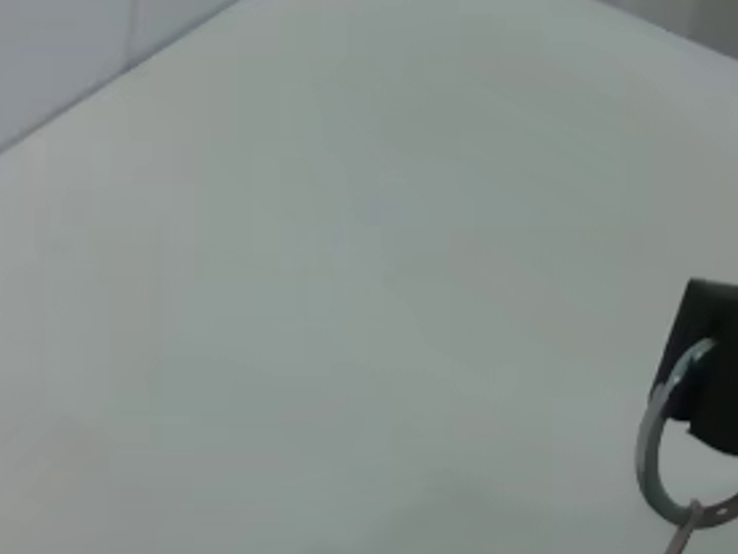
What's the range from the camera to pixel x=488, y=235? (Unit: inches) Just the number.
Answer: 24.8
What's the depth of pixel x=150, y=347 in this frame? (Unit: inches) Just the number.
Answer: 21.2
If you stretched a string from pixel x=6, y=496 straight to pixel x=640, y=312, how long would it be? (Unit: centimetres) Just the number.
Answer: 25.6
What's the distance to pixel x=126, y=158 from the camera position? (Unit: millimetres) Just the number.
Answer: 617
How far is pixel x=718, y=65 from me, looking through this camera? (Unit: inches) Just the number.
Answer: 30.9
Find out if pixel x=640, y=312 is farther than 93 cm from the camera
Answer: Nope.
